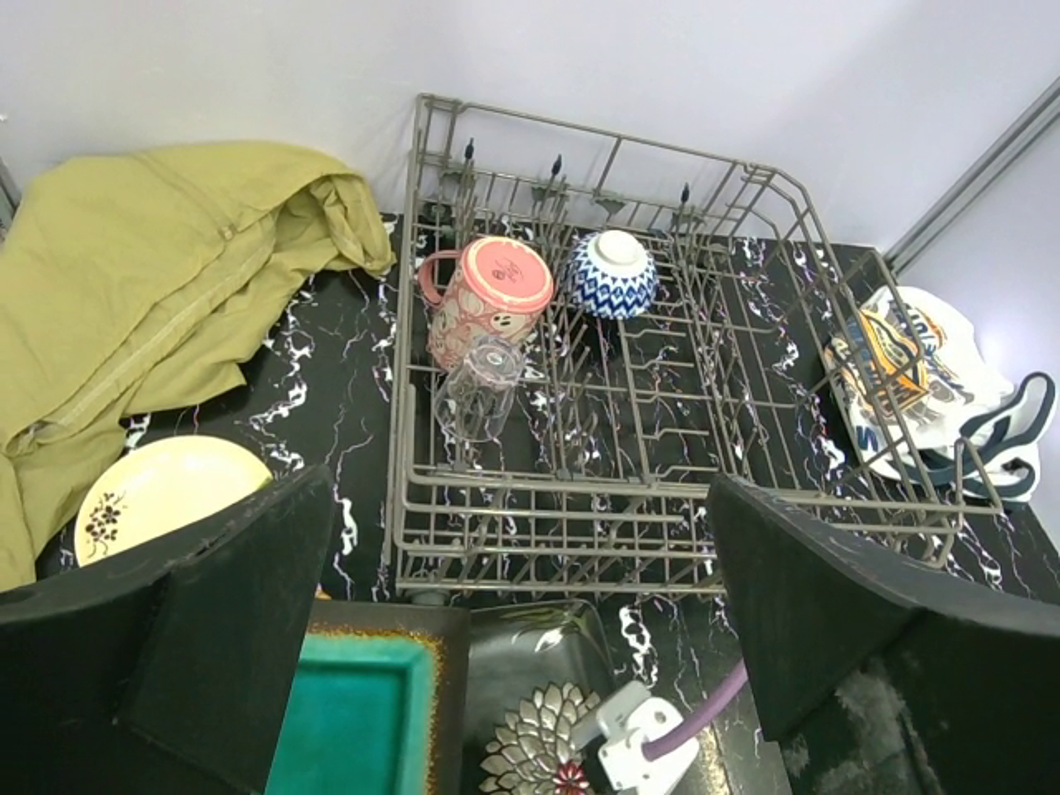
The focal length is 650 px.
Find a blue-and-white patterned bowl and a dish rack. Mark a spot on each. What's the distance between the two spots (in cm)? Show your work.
Blue-and-white patterned bowl: pixel (608, 280), depth: about 70.1 cm
Dish rack: pixel (635, 409), depth: about 68.2 cm
Difference in the image plane: about 14.2 cm
Depth difference = 70.1 - 68.2 = 1.9 cm
Straight-line distance = sqrt(difference in the image plane^2 + depth difference^2) = sqrt(14.2^2 + 1.9^2) = 14.3 cm
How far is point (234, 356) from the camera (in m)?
0.59
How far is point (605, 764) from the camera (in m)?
0.28
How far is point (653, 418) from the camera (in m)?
0.72
